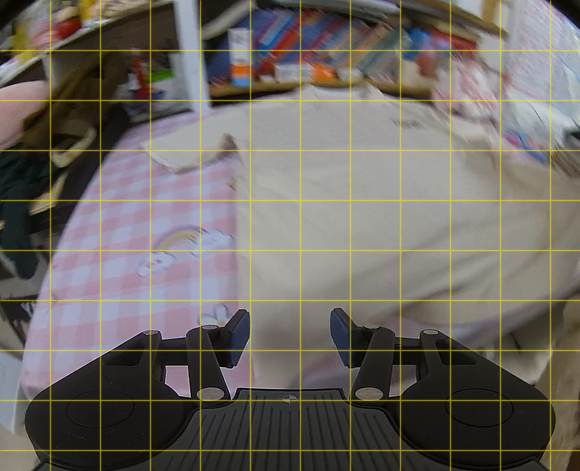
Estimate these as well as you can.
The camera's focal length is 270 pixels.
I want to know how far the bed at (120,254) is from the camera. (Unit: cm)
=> Around 25.6 centimetres
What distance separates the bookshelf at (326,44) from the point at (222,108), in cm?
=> Around 32.0 centimetres
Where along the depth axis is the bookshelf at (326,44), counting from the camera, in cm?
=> Around 53.8 centimetres
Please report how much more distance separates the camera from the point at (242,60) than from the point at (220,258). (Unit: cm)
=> Around 23.7 centimetres
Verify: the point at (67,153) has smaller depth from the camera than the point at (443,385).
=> No
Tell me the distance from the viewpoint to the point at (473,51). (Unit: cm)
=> Around 53.6 centimetres
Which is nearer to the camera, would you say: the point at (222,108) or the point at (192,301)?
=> The point at (192,301)
